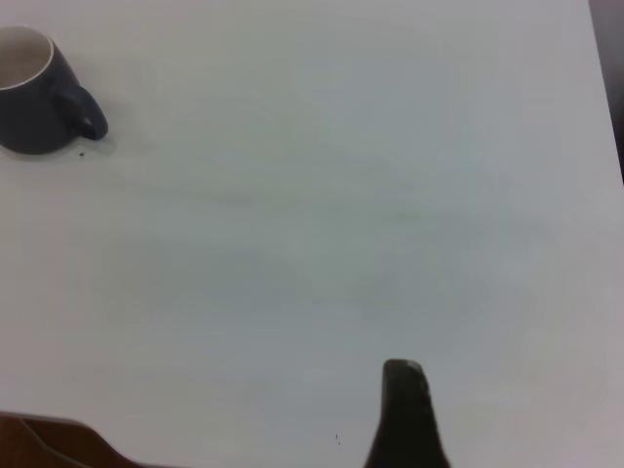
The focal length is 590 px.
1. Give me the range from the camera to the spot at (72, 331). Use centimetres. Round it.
49 centimetres
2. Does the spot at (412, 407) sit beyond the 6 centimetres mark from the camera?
yes
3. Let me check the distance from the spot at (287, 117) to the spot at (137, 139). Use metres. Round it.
0.15 metres
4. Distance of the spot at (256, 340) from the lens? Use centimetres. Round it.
48 centimetres
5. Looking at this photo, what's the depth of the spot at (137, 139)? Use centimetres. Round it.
58 centimetres
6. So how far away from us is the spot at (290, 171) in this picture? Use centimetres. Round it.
56 centimetres
